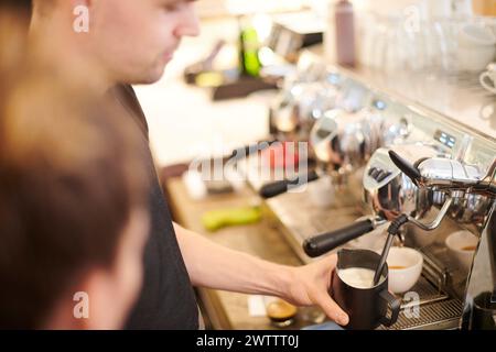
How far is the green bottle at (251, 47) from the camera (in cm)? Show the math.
Endpoints: (248, 17), (252, 76)
Real span: about 25.4 cm
Span in the image = sqrt((252 - 248)^2 + (76 - 17)^2) = 59 px
Focal length: about 570 px
Distance from the camera = focal length * real span / span in the image = 570 * 25.4 / 59 = 245.4 cm
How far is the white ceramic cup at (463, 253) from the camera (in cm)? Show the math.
Endpoints: (445, 237), (470, 268)
Real span: about 6.0 cm
Span in the image = sqrt((470 - 445)^2 + (268 - 237)^2) = 40 px
Distance from the camera = focal length * real span / span in the image = 570 * 6.0 / 40 = 85.5 cm
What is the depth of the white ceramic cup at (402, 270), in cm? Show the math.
Endpoints: (404, 246), (404, 293)
Real span: about 7.3 cm
Span in the image = 293 - 246 = 47 px
Distance from the camera = focal length * real span / span in the image = 570 * 7.3 / 47 = 88.5 cm
